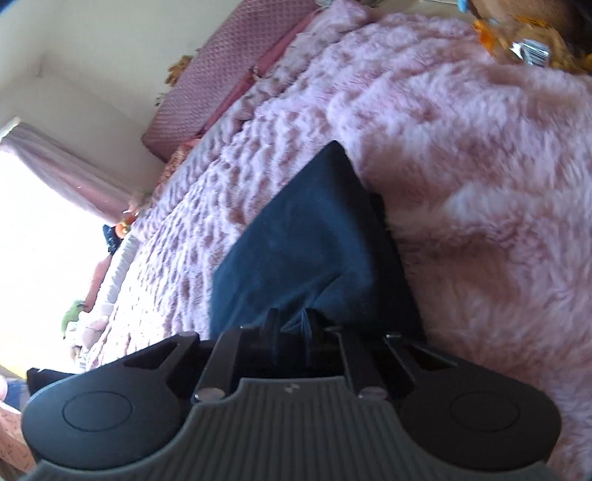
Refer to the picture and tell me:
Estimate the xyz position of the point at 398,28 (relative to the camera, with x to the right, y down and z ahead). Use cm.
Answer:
(18.0, -37.5, 33.6)

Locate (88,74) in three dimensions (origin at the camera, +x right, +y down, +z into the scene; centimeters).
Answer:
(-203.0, -171.8, 176.6)

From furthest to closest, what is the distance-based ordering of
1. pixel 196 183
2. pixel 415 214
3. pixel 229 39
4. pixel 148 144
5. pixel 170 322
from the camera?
pixel 148 144
pixel 229 39
pixel 196 183
pixel 170 322
pixel 415 214

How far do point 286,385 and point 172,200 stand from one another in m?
1.32

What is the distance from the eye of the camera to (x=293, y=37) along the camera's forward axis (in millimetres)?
1380

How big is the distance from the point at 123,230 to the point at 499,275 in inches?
89.12

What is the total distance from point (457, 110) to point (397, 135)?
0.06 m

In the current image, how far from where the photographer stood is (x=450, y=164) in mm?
151

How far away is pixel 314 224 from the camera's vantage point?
0.17m

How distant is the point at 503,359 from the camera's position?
0.281 feet

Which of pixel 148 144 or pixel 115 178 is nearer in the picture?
pixel 115 178

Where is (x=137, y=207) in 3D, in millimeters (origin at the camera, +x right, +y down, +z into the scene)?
(-1222, -320, 1910)

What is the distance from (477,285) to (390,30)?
1.615ft

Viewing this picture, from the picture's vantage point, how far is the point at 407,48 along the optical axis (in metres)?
0.28

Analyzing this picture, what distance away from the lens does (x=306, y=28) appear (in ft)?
3.01

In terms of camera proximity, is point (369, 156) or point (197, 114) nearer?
point (369, 156)

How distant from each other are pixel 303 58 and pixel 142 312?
3.044 feet

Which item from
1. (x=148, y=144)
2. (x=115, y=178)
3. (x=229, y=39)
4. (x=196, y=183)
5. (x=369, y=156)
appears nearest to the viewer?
(x=369, y=156)

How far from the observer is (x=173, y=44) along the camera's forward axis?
1731mm

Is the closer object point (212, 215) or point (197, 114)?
point (212, 215)

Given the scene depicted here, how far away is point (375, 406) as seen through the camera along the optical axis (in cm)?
5.2

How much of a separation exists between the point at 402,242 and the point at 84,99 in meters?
3.11

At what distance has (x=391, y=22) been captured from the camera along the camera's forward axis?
0.45m
